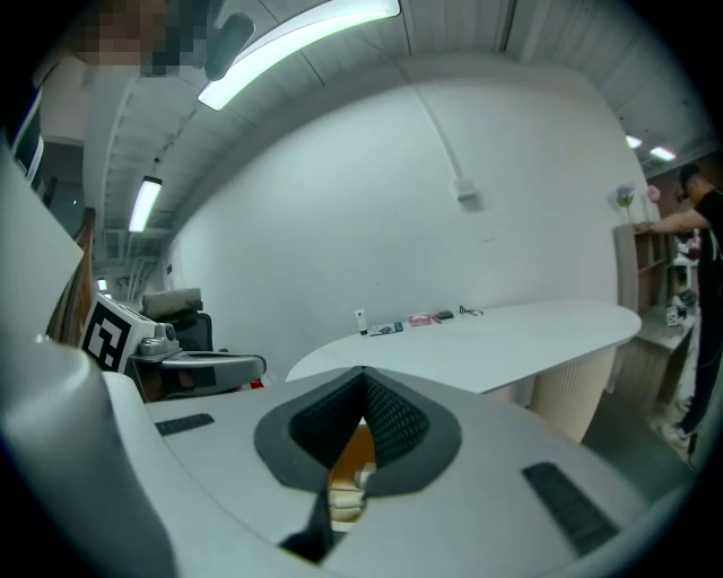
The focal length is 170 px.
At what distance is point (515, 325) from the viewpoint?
0.444 meters

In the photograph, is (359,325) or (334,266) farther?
(334,266)

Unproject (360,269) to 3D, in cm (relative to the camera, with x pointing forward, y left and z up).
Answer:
(84.4, 0.9, 8.2)

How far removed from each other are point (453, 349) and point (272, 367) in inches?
46.81

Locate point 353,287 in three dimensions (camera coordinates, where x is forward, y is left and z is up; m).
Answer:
(0.863, 0.049, -0.008)

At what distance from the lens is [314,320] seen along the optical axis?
3.089 feet

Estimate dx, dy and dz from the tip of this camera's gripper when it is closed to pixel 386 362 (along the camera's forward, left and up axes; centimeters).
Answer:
(35.1, -7.6, -16.6)

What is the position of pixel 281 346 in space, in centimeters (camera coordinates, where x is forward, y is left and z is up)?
(103.4, 53.5, -40.0)

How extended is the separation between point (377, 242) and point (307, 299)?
0.502 meters

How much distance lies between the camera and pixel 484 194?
0.644m

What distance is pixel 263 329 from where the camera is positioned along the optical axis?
1.073 m

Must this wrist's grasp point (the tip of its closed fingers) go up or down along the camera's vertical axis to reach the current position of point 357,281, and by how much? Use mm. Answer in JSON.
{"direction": "up", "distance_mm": 74}

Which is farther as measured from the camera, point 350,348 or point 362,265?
point 362,265

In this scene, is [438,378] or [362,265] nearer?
[438,378]

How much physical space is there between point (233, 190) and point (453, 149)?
1.600 m

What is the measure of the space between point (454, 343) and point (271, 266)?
1.056 meters

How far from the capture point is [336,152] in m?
0.835

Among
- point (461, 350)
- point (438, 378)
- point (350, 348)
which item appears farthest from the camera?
point (350, 348)

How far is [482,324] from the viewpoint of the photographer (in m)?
0.539

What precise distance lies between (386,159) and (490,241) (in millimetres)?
649

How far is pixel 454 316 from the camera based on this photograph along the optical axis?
2.272 feet

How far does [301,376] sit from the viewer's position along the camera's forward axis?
0.453m

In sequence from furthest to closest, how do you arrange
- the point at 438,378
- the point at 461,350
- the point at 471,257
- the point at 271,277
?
the point at 271,277 > the point at 471,257 > the point at 461,350 > the point at 438,378

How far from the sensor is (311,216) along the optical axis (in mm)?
902

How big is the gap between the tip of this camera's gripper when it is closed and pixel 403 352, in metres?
0.441

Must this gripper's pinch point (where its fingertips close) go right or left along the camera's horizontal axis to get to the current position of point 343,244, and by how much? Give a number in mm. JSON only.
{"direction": "left", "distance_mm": 89}

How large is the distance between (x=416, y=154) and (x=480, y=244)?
0.549 metres
